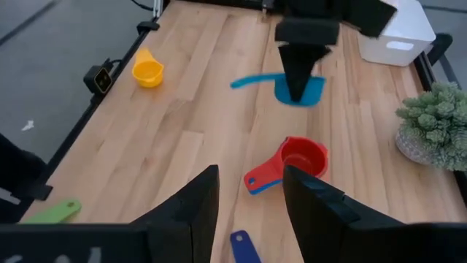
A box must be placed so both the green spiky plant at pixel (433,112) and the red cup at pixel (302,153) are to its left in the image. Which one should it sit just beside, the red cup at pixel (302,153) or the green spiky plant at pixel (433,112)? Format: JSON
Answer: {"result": "the green spiky plant"}
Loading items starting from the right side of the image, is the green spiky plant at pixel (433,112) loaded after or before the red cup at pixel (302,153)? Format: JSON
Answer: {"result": "before"}
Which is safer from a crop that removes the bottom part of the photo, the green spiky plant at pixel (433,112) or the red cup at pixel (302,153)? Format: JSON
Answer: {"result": "the green spiky plant"}
